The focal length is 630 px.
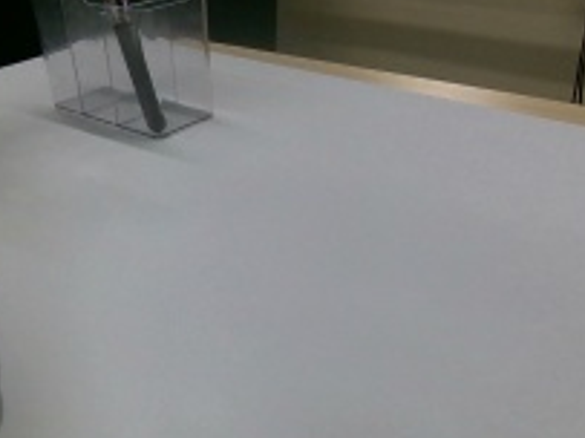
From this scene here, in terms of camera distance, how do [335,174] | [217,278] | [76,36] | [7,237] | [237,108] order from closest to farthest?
[217,278], [7,237], [335,174], [76,36], [237,108]

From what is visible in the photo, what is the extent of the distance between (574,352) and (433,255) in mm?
79

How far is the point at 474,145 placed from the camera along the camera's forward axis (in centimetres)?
41.0

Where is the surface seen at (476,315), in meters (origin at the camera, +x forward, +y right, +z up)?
(0.257, 0.074, -0.039)

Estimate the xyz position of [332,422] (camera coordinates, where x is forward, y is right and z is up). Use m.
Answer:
(0.207, 0.013, -0.068)

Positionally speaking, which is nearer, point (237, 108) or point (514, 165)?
point (514, 165)

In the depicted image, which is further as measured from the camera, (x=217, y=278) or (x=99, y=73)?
(x=99, y=73)

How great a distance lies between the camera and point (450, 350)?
23.8 centimetres

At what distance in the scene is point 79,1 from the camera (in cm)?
41.9

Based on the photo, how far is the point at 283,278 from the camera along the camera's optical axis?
28.2 cm

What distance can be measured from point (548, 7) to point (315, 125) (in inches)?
45.87

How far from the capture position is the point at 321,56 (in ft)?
5.721

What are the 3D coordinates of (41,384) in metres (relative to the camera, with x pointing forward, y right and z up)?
(0.222, -0.093, -0.061)

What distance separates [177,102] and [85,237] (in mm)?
156

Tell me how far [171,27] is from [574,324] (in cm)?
30.1

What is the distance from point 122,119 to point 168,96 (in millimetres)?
40

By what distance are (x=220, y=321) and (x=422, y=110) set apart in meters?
0.270

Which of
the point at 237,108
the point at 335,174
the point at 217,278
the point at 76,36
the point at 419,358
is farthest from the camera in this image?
the point at 237,108

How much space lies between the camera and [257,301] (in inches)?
10.53

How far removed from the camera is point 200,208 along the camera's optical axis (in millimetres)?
342

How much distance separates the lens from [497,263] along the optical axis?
0.291m

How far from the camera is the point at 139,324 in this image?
0.832 ft

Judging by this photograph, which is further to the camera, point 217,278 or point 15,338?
point 217,278
